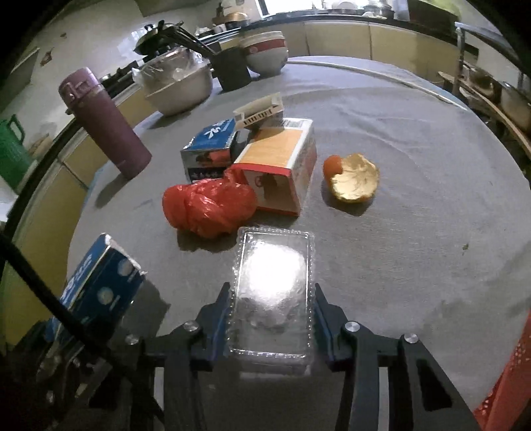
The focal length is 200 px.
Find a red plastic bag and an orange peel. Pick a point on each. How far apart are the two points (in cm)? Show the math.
Red plastic bag: at (209, 206), depth ≈ 14.5 cm
Orange peel: at (355, 179), depth ≈ 15.2 cm
Difference in the image plane ≈ 11.6 cm
Depth difference = 15.2 − 14.5 = 0.7 cm
Distance = √(difference in the image plane² + depth difference²) = √(11.6² + 0.7²) = 11.6 cm
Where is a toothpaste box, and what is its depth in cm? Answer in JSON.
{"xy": [100, 285], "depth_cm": 8.9}
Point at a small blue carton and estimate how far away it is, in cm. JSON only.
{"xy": [212, 143], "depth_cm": 18.7}
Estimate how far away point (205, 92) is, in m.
0.378
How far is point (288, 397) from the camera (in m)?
0.101
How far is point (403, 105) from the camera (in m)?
0.226
